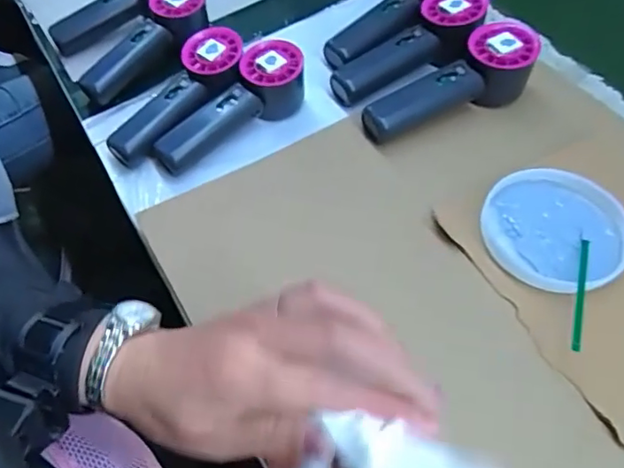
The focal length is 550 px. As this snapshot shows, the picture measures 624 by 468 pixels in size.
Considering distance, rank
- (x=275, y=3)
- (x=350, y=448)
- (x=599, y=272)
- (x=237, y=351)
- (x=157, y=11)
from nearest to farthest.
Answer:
(x=350, y=448) → (x=237, y=351) → (x=599, y=272) → (x=157, y=11) → (x=275, y=3)

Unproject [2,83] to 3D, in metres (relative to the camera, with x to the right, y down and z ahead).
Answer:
(-0.444, -0.216, 0.730)

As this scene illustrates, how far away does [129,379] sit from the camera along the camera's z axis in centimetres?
29.9

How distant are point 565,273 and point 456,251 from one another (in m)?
0.07

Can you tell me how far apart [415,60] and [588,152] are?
165 millimetres

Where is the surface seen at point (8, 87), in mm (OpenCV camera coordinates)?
(-434, -210, 730)

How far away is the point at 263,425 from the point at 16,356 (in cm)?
16.7

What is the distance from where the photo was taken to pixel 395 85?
517 millimetres

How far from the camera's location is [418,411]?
25.6 cm

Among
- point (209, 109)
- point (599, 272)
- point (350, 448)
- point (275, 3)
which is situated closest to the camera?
point (350, 448)

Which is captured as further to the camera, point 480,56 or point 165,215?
point 480,56

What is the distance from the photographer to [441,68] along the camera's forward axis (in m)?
0.51

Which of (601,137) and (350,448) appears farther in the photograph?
(601,137)

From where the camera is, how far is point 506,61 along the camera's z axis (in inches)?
19.37

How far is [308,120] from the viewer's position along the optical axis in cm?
52.8

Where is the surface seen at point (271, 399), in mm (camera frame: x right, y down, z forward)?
(-20, 77, 261)

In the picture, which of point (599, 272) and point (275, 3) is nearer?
point (599, 272)

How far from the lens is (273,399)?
0.858 ft

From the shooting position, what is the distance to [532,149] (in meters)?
0.51

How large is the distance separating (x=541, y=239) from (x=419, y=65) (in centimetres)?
18.8

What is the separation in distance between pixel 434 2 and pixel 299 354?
40.9 centimetres

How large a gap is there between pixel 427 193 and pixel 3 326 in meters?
0.34

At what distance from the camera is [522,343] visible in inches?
16.30
